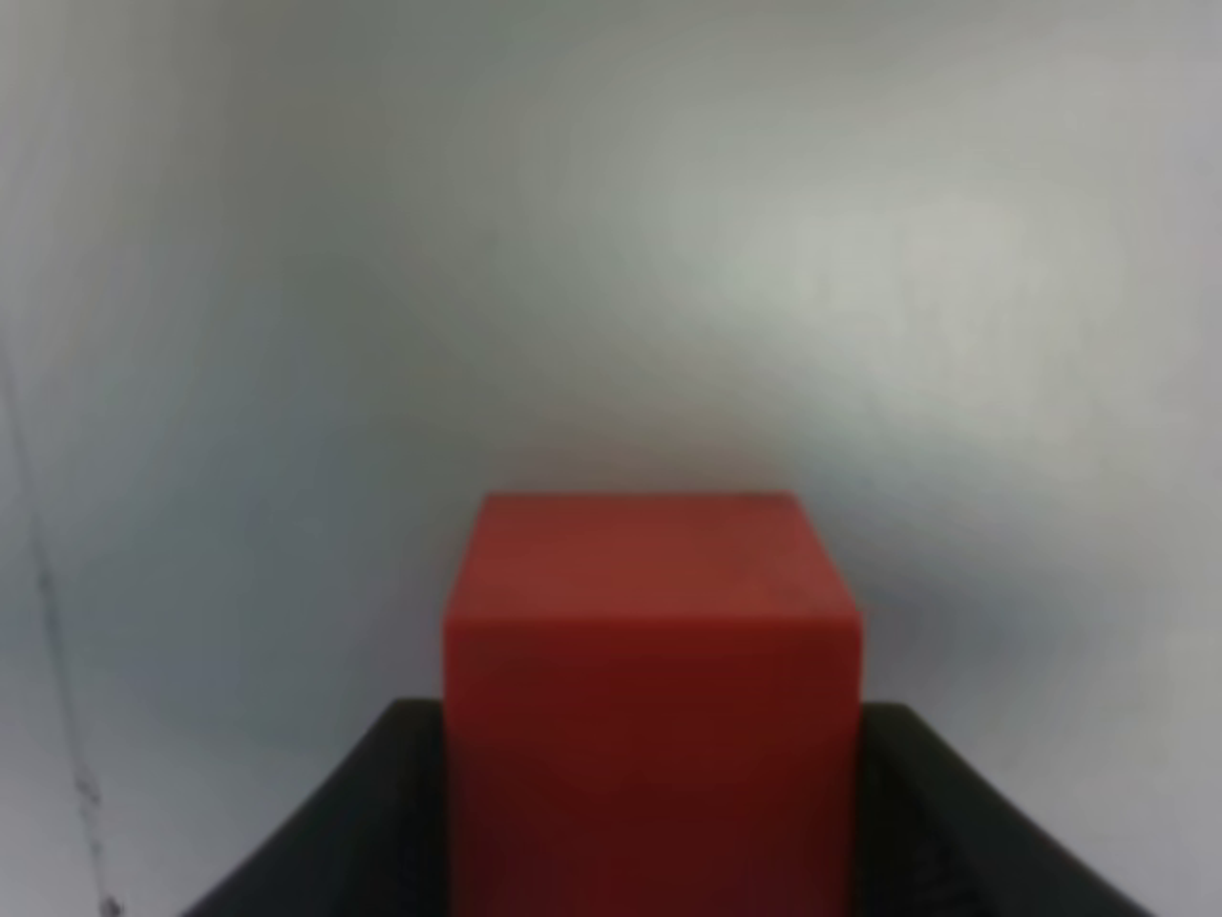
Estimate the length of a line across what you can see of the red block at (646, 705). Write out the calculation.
Actual size ≈ 3.8 cm
Opposite edges: (445, 705), (858, 705)
Size in the image = 858 - 445 = 413 px
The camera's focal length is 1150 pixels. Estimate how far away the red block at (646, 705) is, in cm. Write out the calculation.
Distance = focal length · actual size / size in the image = 1150 · 3.8 / 413 = 10.6 cm
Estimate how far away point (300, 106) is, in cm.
12.9
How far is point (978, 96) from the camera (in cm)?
12.9
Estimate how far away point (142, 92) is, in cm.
12.8
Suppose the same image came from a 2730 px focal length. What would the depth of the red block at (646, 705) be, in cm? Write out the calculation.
Distance = focal length · actual size / size in the image = 2730 · 3.8 / 413 = 25.1 cm
